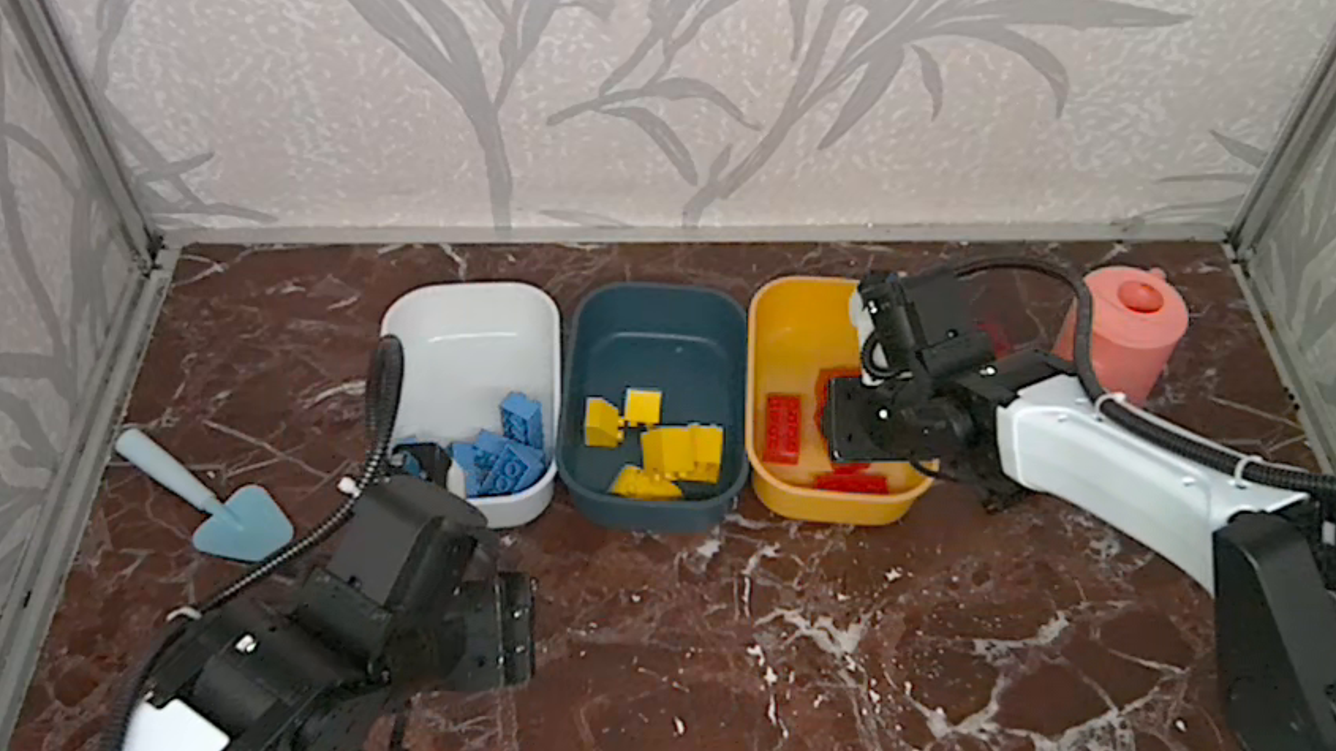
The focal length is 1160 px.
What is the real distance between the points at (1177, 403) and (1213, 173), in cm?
28.1
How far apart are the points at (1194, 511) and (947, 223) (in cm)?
76.7
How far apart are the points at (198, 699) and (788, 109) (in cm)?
82.7
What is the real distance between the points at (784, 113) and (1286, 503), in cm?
71.0
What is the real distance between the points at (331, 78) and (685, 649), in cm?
63.1
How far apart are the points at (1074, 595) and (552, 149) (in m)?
0.647
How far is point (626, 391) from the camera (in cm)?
106.8
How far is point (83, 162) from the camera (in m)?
1.134
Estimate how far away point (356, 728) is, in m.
0.557
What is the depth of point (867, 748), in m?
0.891
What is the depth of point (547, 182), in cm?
122.6
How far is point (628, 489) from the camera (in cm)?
100.9
